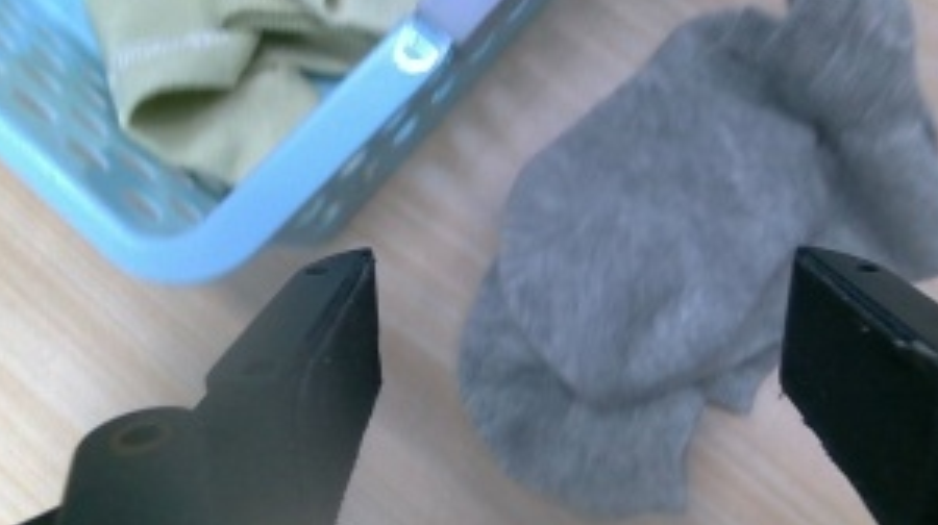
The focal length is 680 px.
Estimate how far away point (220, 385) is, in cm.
6.9
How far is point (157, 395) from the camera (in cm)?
19.8
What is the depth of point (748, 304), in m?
0.170
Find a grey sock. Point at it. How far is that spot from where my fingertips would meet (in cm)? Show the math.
Where the fingertips would meet: pixel (574, 292), depth: about 11.2 cm
Grey sock: pixel (758, 151), depth: about 17.9 cm
Forward = object depth - fingertip depth = 17.9 - 11.2 = 6.7 cm
Right of the fingertips: about 5.4 cm
Down from the fingertips: about -3.3 cm
Straight-line distance = sqrt(forward^2 + right^2 + down^2) = sqrt(6.7^2 + 5.4^2 + (-3.3)^2) = 9.2 cm
